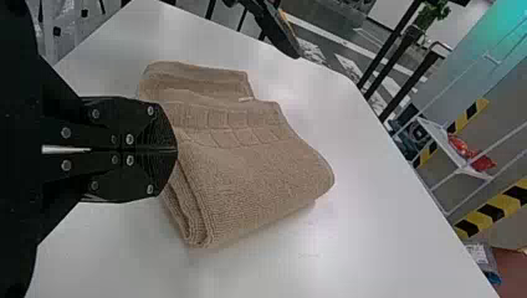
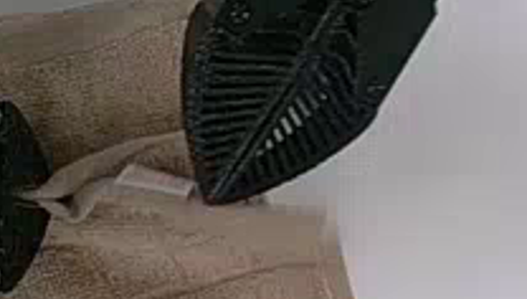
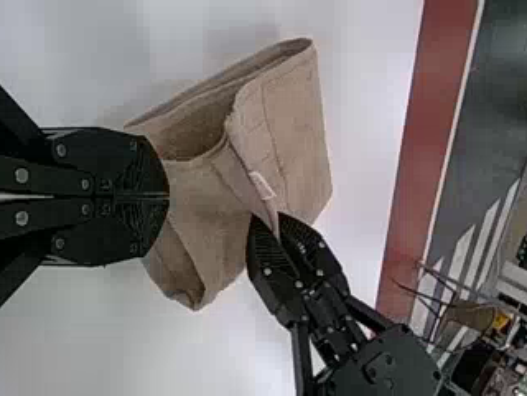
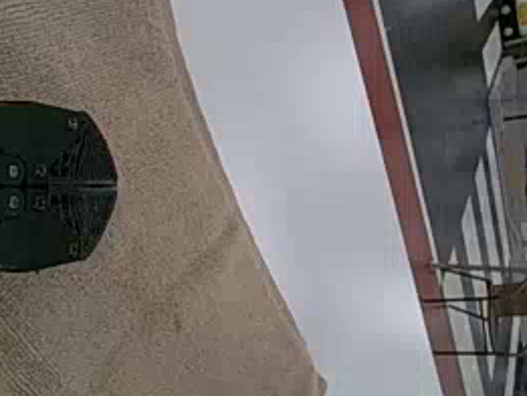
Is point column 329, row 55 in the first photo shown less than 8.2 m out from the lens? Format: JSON {"value": true}
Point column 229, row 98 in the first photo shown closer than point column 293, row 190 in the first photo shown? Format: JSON {"value": false}
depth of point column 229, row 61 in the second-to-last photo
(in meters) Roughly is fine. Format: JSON {"value_m": 0.3}
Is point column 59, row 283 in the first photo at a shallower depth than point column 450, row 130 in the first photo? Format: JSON {"value": true}
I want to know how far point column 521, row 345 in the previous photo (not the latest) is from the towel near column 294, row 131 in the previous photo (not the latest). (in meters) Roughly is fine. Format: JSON {"value_m": 9.4}
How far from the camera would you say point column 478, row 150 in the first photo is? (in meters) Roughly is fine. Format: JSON {"value_m": 1.8}
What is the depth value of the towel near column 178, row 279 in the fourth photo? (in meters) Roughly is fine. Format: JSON {"value_m": 0.3}
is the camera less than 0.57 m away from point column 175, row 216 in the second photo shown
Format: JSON {"value": true}
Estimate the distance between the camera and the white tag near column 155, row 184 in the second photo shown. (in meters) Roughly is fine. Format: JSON {"value_m": 0.2}
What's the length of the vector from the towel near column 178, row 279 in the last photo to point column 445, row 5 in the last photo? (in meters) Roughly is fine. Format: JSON {"value_m": 4.9}
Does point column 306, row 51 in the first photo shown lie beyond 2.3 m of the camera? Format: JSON {"value": true}
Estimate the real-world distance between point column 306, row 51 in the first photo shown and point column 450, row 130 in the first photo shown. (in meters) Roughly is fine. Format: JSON {"value_m": 2.3}
